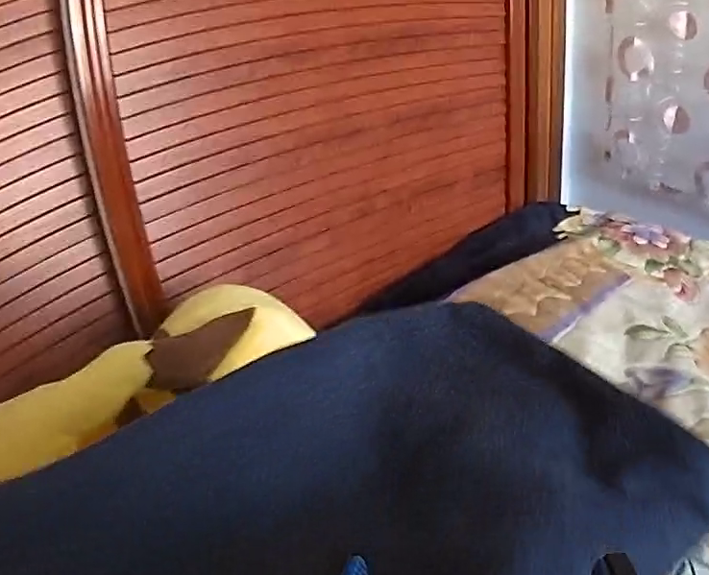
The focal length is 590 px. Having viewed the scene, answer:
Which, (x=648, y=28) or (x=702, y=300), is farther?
(x=648, y=28)

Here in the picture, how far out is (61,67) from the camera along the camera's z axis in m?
0.565

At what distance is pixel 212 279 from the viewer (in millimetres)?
757

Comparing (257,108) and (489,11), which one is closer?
(257,108)

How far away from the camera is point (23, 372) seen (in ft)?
2.060

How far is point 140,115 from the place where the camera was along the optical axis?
63.6cm

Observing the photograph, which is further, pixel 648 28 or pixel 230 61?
pixel 648 28

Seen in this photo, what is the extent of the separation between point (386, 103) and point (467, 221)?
295 millimetres

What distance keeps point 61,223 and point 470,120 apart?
668 mm

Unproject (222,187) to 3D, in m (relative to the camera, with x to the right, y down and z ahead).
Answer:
(-0.167, -0.128, 0.734)

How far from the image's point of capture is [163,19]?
0.617 m

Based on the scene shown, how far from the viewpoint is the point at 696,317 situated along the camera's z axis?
2.517 ft

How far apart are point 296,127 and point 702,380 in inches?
24.14

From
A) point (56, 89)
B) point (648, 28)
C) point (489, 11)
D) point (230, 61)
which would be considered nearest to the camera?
point (56, 89)

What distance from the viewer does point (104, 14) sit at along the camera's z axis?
570 mm

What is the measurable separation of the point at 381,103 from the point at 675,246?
0.570 metres

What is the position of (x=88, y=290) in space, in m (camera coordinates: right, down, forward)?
(-0.314, -0.011, 0.660)

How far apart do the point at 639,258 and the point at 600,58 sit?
3.273 ft

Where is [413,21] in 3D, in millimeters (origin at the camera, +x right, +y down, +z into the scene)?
(69, -408, 847)

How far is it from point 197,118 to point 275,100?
111 mm

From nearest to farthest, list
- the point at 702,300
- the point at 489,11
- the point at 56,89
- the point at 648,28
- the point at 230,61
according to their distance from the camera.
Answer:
1. the point at 56,89
2. the point at 230,61
3. the point at 702,300
4. the point at 489,11
5. the point at 648,28

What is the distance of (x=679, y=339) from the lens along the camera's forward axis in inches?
28.36

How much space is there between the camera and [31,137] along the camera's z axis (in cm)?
56.7
